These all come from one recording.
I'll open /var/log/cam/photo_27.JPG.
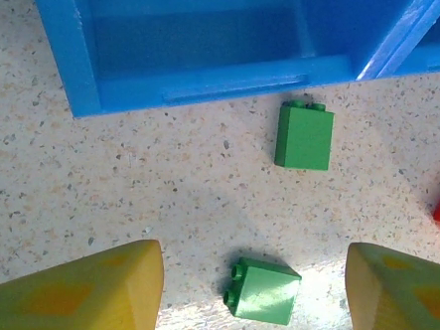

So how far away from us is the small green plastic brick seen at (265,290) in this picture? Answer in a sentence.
The camera depth at the small green plastic brick seen at (265,290) is 23.5cm.
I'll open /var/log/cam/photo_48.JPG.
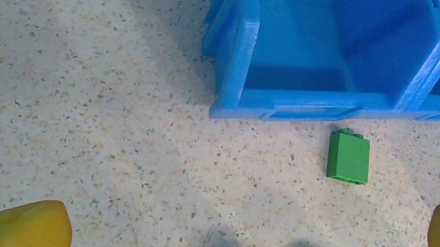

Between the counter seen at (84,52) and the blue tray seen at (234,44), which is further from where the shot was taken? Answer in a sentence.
Between the blue tray seen at (234,44) and the counter seen at (84,52), the greater distance from the camera belongs to the counter.
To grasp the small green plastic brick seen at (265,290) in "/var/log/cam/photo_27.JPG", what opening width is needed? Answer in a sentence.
In reality, the small green plastic brick seen at (265,290) in "/var/log/cam/photo_27.JPG" is 4.3cm wide.
